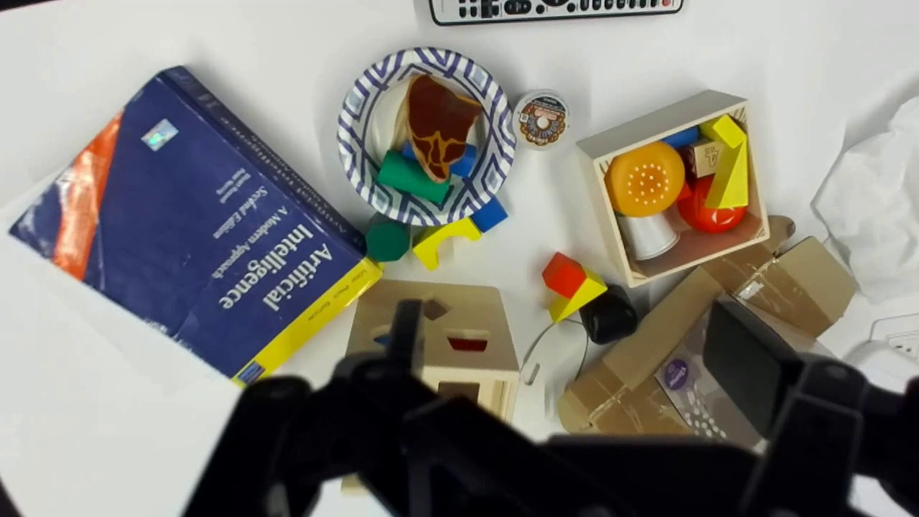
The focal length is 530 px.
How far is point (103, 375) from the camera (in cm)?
57.0
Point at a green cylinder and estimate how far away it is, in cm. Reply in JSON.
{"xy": [412, 177], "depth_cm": 46.4}
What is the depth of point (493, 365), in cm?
43.5
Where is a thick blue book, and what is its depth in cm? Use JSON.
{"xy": [193, 222], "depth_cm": 44.8}
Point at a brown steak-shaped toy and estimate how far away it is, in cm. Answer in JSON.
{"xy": [439, 119], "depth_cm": 44.9}
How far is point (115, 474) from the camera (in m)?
0.628
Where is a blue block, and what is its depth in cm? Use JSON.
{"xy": [464, 159], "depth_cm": 46.5}
